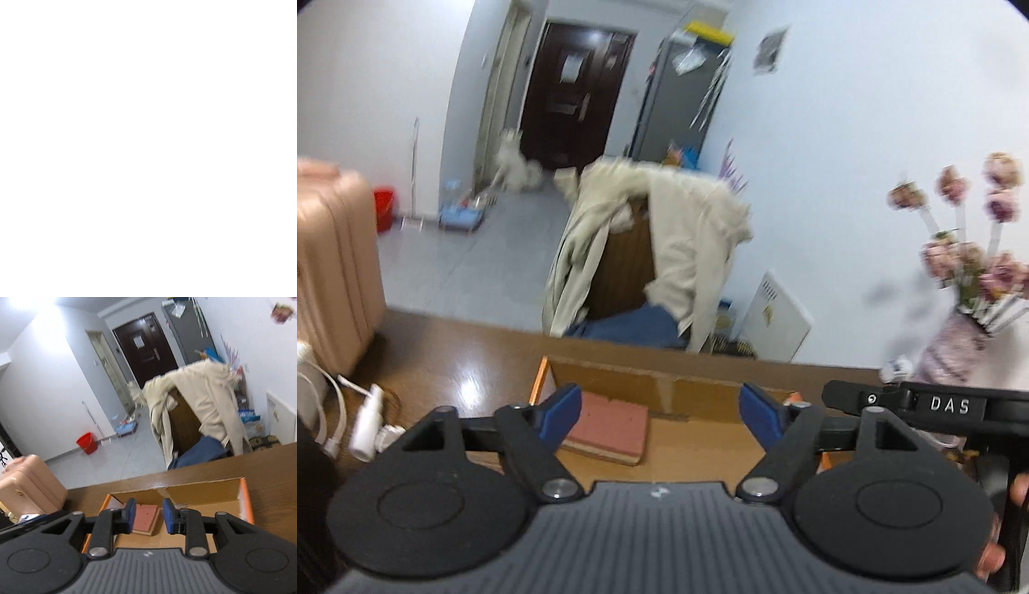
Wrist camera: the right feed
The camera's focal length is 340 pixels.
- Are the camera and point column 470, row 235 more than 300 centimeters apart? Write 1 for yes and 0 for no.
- 0
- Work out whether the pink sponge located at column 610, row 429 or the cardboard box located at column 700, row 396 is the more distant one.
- The cardboard box.
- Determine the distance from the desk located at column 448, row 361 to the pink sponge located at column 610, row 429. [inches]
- 9.6 inches.
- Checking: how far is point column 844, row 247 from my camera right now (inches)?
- 40.2 inches.
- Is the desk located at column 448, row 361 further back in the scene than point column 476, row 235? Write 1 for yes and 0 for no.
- 0
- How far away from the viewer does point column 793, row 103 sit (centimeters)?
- 136.6 centimeters.
